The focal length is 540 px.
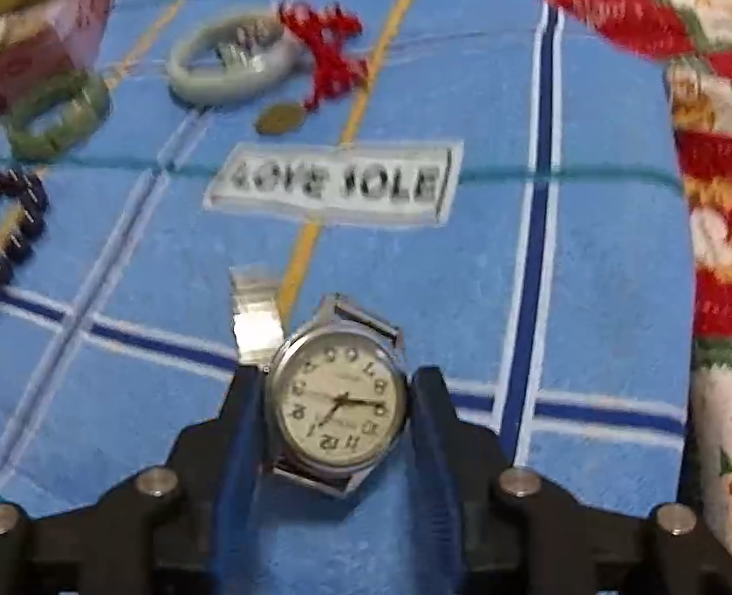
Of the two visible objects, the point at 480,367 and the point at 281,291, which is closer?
the point at 480,367

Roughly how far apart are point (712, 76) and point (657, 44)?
4.7 cm

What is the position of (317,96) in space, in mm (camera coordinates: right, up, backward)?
(-21, 90, -228)

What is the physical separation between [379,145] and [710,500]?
17.9cm

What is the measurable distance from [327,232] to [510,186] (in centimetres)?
6.5

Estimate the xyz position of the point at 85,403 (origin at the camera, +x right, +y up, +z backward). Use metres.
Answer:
(-0.096, -0.039, -0.165)

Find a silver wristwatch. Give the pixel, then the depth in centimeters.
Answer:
(340,407), 11.2 centimeters

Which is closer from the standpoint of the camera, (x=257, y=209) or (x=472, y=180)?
(x=472, y=180)

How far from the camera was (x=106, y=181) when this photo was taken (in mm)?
223

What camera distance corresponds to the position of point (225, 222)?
198mm

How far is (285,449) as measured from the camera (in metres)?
0.11

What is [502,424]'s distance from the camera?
13.5 cm

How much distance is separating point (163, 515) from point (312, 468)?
4.3cm

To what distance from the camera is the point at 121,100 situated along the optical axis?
0.26m

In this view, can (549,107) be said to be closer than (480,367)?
No

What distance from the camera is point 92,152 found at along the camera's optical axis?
0.775 ft

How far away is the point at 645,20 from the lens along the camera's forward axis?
244mm

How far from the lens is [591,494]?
4.80 inches
